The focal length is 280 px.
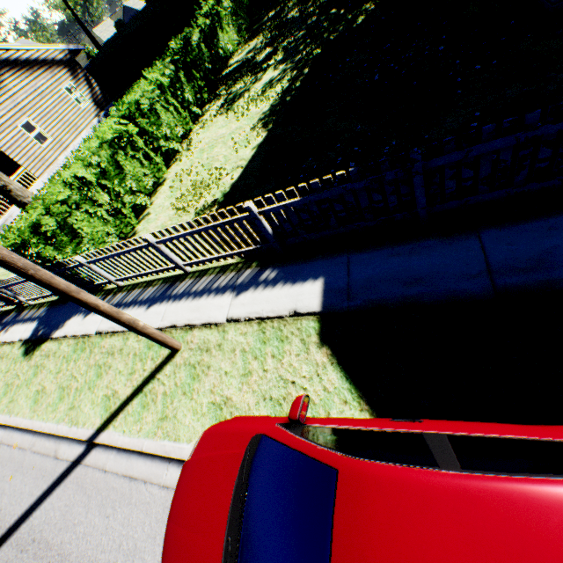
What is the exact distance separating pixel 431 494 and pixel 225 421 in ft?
6.95

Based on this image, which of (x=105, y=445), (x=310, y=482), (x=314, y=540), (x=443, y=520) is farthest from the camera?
(x=105, y=445)

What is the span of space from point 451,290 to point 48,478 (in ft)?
24.3

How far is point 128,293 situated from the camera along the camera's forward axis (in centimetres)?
718

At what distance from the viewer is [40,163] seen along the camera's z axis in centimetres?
1827

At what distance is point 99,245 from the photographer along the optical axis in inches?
312

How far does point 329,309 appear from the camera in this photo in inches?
167

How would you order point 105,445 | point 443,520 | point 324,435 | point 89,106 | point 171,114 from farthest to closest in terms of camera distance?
point 89,106 → point 171,114 → point 105,445 → point 324,435 → point 443,520

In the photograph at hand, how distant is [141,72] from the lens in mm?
29172

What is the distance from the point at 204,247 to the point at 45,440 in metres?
5.08

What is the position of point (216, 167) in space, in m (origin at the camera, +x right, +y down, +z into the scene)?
(-2.08, -3.66, 9.05)

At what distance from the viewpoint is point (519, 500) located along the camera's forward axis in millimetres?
1329

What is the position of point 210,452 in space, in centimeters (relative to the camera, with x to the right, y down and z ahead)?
(-71, 172, 283)

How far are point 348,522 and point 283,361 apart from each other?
2.52 m

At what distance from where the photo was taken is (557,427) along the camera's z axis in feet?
5.90

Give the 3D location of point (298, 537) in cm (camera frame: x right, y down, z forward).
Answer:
(11, 164, 179)

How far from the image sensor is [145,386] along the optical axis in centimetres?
510

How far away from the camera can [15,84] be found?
1766cm

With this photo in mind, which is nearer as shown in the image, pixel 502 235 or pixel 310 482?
pixel 310 482

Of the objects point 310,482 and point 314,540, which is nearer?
point 314,540

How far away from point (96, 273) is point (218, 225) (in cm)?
426

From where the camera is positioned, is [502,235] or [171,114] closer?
[502,235]

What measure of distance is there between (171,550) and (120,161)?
32.8 feet
